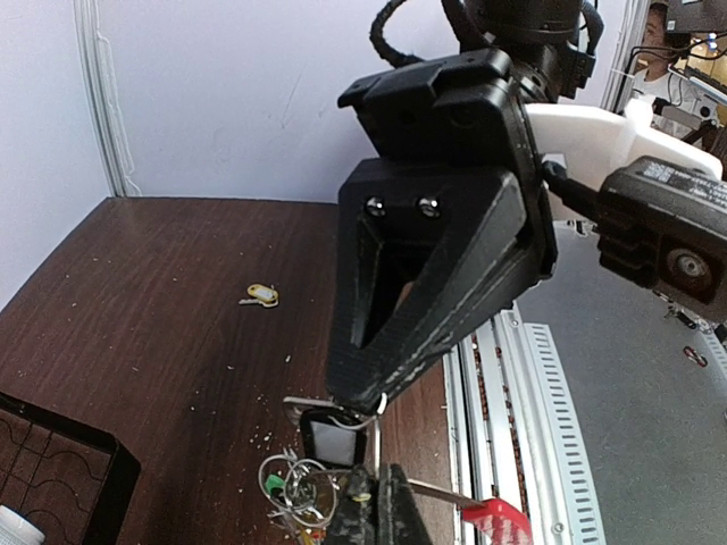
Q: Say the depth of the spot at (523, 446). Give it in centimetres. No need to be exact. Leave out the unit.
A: 36
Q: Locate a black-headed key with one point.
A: no black-headed key visible
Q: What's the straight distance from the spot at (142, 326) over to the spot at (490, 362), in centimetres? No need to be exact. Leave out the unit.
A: 45
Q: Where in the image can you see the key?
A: (335, 436)
